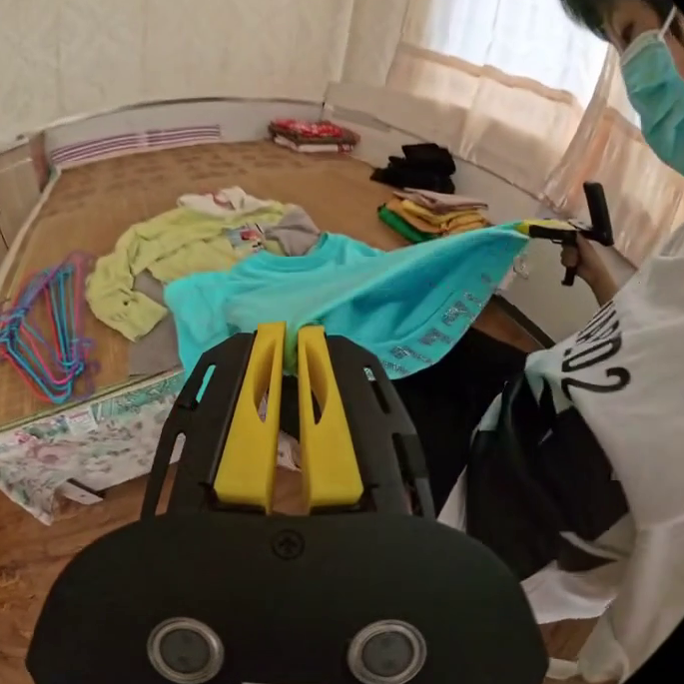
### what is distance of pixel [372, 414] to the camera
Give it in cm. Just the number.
8.5

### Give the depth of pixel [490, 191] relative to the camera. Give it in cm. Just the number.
150.0

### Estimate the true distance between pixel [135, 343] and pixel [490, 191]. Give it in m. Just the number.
1.962

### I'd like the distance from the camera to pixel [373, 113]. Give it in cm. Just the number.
179.9

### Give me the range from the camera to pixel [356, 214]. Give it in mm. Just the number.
1101

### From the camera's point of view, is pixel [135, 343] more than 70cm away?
No

